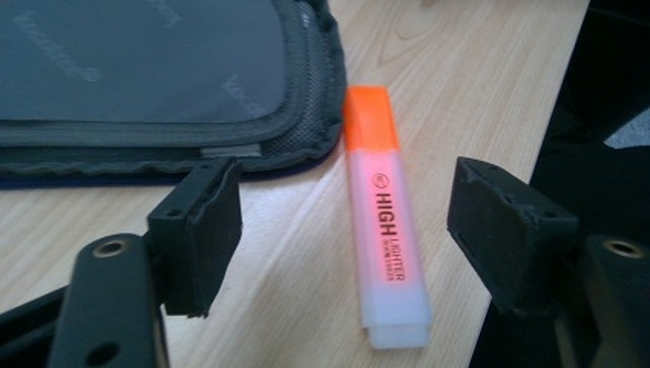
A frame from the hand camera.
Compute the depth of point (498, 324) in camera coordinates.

About 139 millimeters.

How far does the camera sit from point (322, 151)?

The camera is 155 millimeters from point (322, 151).

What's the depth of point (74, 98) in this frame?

143 millimeters.

